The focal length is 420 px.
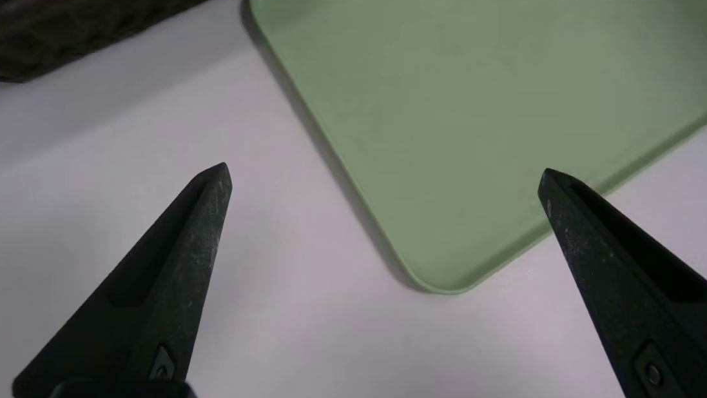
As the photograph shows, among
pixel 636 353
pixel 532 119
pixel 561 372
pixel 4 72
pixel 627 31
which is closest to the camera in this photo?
pixel 636 353

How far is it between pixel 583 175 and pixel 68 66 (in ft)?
1.244

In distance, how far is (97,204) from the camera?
266mm

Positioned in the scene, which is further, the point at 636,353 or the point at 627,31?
the point at 627,31

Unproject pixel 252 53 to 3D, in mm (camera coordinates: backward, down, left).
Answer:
(-301, -106, 73)

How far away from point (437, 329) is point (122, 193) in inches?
8.93

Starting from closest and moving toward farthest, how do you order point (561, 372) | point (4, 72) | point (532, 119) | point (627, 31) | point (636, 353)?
point (636, 353) < point (4, 72) < point (561, 372) < point (532, 119) < point (627, 31)

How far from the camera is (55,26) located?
223 millimetres

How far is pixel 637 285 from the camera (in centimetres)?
8.2

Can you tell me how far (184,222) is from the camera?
0.096 metres

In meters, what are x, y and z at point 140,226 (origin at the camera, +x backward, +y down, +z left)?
(-0.267, 0.017, 0.138)

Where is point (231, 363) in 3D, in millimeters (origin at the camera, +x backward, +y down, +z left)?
(-259, 102, 76)

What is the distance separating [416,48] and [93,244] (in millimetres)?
263

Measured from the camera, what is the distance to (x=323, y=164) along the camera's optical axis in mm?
292

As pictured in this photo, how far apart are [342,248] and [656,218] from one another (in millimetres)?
244

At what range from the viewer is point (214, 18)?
11.91 inches

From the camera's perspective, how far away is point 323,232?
28.2 cm

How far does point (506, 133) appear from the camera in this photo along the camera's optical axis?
1.025 feet

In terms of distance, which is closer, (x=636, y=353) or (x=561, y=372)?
(x=636, y=353)

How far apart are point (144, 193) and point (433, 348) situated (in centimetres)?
21.6

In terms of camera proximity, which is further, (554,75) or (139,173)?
(554,75)

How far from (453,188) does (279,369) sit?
0.553 feet

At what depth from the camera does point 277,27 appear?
0.304 meters
